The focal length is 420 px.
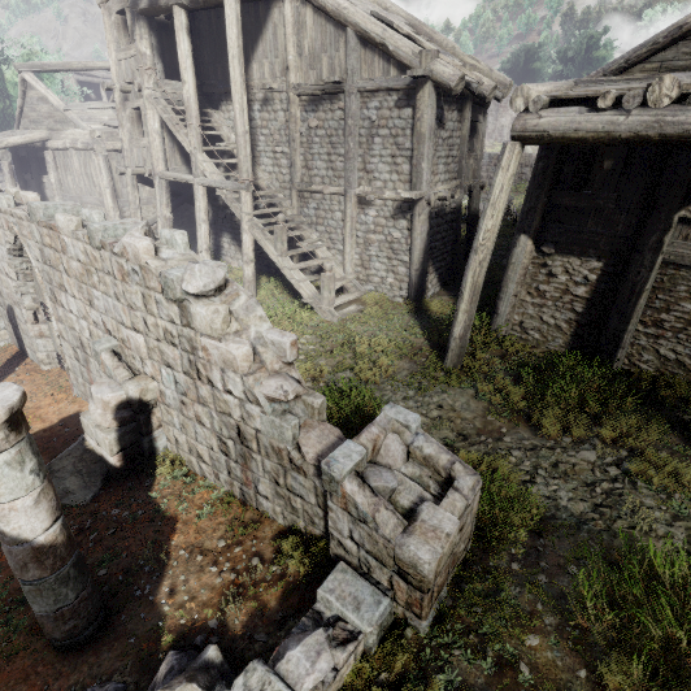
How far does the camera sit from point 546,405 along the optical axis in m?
7.70

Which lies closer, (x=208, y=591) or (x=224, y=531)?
(x=208, y=591)

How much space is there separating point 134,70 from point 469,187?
12525 millimetres

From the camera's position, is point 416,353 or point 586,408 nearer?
point 586,408

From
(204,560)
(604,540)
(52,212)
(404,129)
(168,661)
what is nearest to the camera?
(168,661)

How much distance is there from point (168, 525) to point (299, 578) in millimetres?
2503

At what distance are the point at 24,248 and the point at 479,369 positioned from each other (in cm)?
1084

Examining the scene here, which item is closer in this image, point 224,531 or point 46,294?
point 224,531

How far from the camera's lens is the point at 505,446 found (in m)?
7.28

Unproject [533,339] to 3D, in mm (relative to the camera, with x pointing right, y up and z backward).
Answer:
(4769, 145, -10409)

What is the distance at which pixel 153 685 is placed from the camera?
160 inches

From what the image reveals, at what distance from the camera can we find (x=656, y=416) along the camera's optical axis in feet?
23.5

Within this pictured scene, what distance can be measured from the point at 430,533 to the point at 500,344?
7.20 meters

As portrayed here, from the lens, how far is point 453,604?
4574mm

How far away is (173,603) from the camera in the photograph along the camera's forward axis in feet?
17.0

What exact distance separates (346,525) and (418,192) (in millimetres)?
9446

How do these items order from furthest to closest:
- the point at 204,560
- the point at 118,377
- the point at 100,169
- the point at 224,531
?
1. the point at 100,169
2. the point at 118,377
3. the point at 224,531
4. the point at 204,560

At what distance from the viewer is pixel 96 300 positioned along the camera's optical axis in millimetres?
7653

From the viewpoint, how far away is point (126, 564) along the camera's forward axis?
5.90 m

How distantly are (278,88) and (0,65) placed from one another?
2786cm

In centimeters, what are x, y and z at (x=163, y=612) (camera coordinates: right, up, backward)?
(-219, -322, -506)

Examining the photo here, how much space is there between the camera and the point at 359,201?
1326cm

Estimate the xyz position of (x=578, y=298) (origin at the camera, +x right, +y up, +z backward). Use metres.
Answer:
(5.42, 1.10, -9.50)
